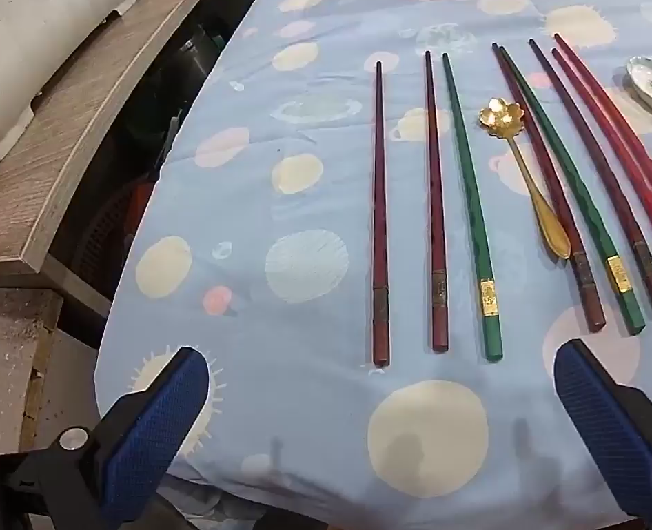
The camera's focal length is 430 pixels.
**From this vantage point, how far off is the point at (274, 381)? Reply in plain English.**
The distance between the lens and the point at (274, 381) is 8.2 inches.

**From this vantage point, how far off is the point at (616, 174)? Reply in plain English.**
The distance between the lens and the point at (616, 174) is 7.8 inches.

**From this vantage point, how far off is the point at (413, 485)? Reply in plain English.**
The distance between the lens and the point at (413, 485) is 6.4 inches.

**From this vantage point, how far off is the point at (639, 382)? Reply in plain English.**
The distance between the lens and the point at (639, 382) is 5.7 inches.

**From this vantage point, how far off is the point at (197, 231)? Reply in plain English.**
The distance between the lens and the point at (197, 231) is 11.0 inches.

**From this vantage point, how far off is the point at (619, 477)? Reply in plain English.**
The distance between the lens and the point at (619, 477) is 2.6 inches.

